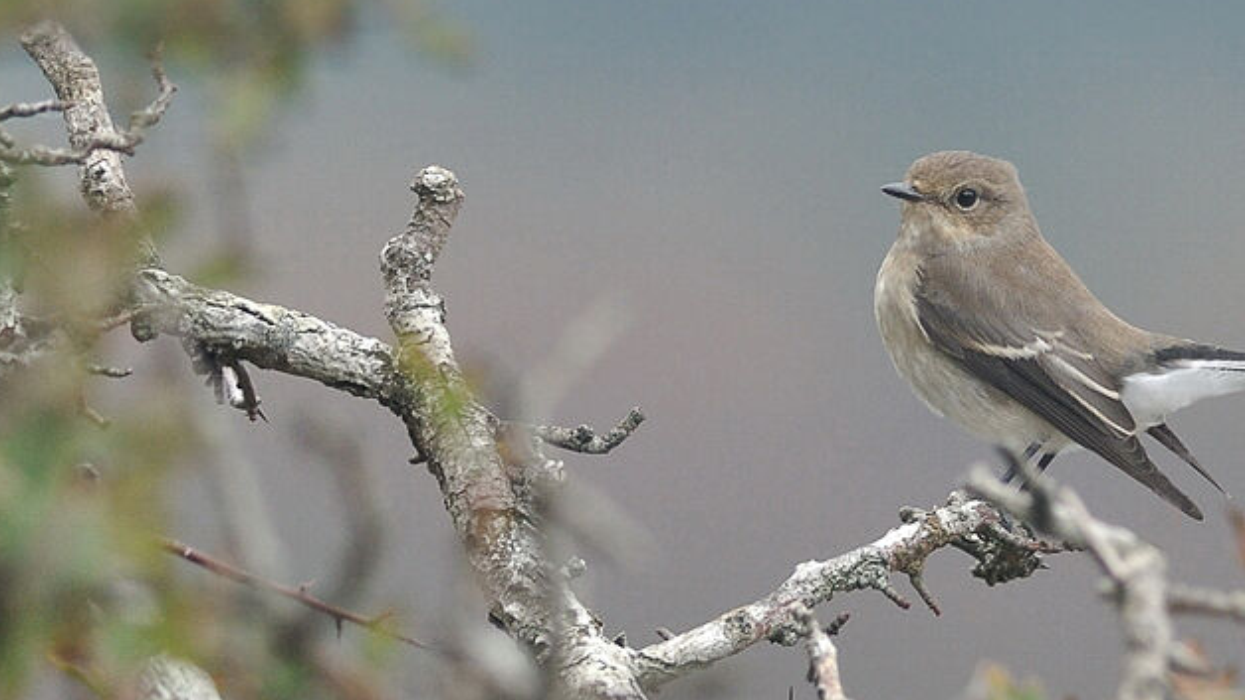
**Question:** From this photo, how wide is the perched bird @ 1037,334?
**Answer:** 43 millimeters

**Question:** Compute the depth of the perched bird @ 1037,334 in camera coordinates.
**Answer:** 616 millimeters

